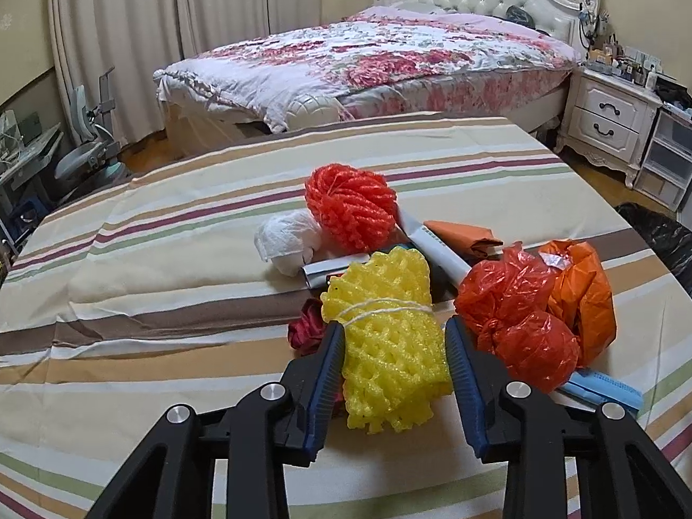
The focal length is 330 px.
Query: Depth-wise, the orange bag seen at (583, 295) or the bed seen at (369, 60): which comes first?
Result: the orange bag
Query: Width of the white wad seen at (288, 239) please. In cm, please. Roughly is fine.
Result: 5 centimetres
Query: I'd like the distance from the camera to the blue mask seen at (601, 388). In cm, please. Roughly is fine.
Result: 15 centimetres
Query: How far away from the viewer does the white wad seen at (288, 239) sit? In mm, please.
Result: 204 millimetres
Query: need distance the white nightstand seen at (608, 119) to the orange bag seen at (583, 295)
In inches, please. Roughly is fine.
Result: 71 inches
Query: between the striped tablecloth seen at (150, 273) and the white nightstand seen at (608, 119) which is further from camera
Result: the white nightstand
